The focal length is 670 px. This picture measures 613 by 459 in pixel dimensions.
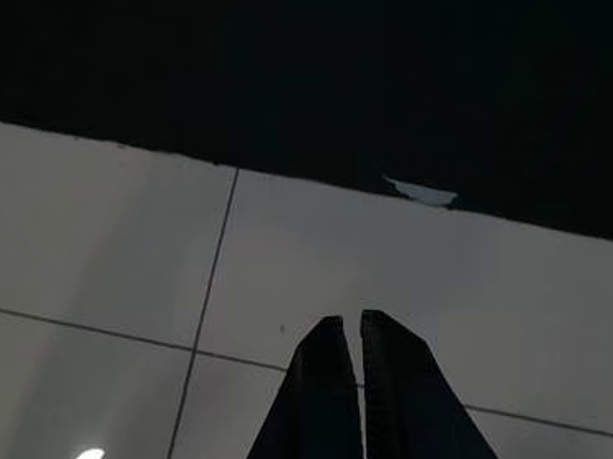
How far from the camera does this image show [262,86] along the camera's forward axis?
81.9cm

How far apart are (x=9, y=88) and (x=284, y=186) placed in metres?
0.359

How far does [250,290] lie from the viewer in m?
0.733

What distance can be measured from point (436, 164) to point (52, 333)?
0.474m

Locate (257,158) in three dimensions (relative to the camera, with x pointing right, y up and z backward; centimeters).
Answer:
(-5.8, 8.2, -78.7)

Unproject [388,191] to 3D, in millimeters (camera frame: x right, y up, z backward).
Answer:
(94, 43, -782)

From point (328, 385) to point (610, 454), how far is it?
71.7cm

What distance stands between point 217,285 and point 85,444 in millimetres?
213

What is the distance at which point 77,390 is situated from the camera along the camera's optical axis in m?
0.684

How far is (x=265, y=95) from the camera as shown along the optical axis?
2.677 ft

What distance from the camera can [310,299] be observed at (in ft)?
2.406

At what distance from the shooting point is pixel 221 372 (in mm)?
701

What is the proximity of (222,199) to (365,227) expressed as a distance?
0.544 feet

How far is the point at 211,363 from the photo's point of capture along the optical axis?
70.3cm

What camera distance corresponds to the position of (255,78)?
82.3cm

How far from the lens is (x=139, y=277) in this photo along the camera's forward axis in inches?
28.76

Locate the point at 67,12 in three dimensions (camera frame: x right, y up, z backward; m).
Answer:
(-0.305, 0.275, -0.846)

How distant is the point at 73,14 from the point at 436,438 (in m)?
0.880
